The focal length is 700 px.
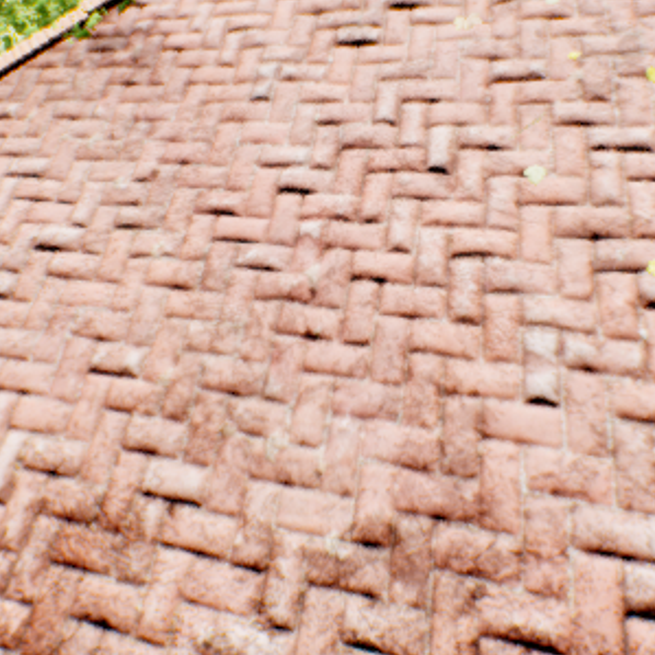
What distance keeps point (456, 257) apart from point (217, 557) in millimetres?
1651

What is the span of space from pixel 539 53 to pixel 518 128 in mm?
562

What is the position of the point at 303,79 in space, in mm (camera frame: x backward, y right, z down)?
(-4193, -152, -1564)

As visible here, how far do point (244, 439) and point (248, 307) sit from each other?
0.66 metres

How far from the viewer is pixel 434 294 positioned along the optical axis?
10.8ft

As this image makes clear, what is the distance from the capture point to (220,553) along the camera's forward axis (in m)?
3.09

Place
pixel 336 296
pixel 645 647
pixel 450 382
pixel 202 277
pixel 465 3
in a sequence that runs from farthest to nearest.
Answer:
pixel 465 3 → pixel 202 277 → pixel 336 296 → pixel 450 382 → pixel 645 647

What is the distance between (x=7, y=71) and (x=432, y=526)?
177 inches

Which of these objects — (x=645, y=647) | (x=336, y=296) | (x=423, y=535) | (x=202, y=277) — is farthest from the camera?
(x=202, y=277)

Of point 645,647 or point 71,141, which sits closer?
point 645,647

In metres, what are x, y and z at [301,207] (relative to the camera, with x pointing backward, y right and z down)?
(-3.75, -0.14, -0.67)

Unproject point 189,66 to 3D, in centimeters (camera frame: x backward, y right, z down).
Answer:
(-458, -94, -179)

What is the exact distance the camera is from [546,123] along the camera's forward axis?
138 inches

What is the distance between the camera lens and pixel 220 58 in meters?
4.53

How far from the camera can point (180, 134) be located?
14.1ft

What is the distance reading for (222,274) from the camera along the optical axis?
3.71 m

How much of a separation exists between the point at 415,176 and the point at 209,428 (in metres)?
1.61

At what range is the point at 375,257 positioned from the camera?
348 centimetres

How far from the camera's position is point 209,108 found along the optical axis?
14.2 ft

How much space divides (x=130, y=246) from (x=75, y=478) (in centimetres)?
126

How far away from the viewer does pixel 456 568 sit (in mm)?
2792

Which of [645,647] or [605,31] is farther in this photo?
[605,31]

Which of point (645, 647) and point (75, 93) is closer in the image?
point (645, 647)
